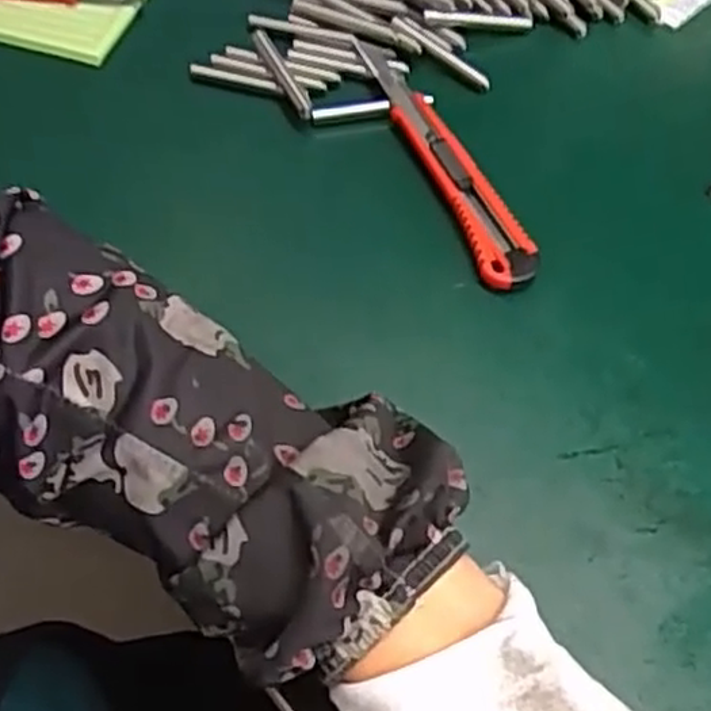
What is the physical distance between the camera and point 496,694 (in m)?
0.246

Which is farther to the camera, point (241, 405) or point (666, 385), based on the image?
point (666, 385)

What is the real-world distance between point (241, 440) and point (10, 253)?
8.5 centimetres

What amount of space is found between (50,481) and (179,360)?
5.0 cm

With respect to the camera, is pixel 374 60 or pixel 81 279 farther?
pixel 374 60

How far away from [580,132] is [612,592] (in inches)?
9.16

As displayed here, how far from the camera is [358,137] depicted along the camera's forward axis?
441 millimetres

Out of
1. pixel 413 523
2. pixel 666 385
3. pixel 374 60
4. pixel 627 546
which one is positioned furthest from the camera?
pixel 374 60

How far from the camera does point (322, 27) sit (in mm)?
465

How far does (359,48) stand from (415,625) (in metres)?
0.308

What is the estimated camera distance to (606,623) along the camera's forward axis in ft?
1.006

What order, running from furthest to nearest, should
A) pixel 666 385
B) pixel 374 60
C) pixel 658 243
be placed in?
pixel 374 60, pixel 658 243, pixel 666 385

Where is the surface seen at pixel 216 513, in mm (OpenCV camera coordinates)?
(-39, 45, 252)

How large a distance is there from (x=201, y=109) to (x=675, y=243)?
235 mm

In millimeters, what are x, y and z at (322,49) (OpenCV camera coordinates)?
(-16, -151, 458)

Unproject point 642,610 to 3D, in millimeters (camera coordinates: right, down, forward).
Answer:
(100, 89, 309)

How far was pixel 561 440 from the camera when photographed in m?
0.346

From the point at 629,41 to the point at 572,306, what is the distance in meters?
0.182

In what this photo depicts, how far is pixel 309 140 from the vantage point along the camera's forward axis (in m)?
0.445

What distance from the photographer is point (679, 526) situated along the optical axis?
1.073ft

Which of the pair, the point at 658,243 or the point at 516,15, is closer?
the point at 658,243

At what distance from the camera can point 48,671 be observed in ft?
1.589

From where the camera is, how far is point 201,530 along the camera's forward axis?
255 millimetres
